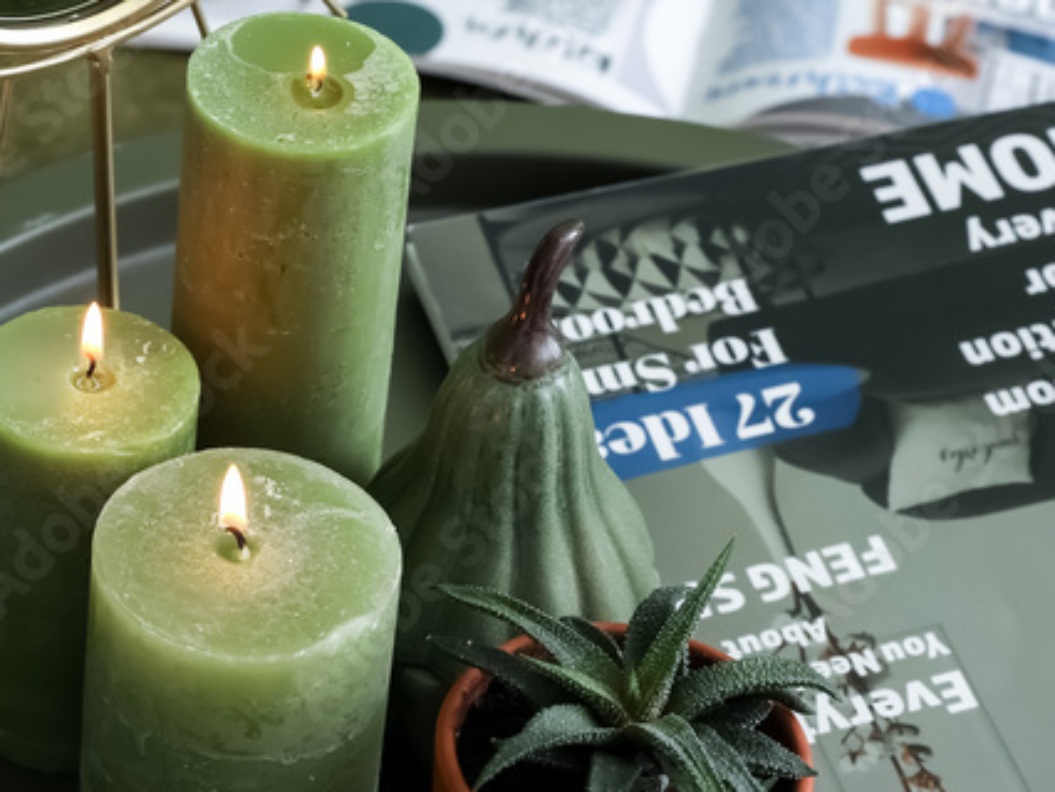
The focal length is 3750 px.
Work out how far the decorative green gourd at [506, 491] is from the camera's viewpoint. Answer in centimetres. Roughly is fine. 85 centimetres
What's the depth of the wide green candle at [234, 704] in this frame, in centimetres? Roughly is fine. 79 centimetres
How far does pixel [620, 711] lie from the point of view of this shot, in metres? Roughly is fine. 0.79 metres
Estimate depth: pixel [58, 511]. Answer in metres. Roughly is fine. 0.85 metres
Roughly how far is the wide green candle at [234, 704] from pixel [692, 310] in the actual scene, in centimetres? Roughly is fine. 26 centimetres
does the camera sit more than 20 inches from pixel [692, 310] Yes
